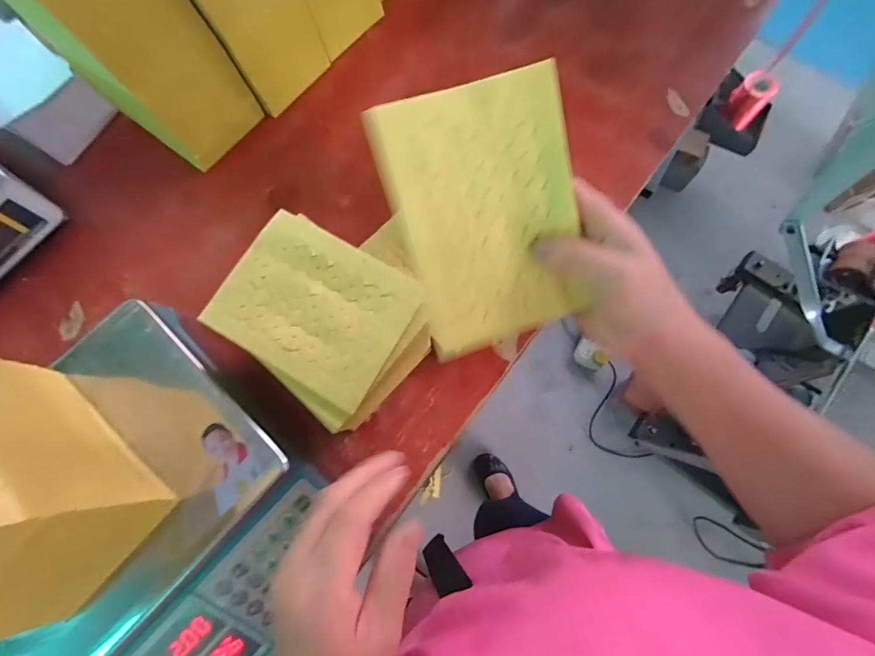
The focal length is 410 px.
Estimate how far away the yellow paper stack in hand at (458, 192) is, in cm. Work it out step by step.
Opposite edges: (458, 85), (524, 332)
Physical size ≈ 16.8 cm
Apparent size = √((524 − 458)² + (332 − 85)²) = 256 px
Depth = focal length × physical size / apparent size = 410 × 16.8 / 256 = 26.9 cm
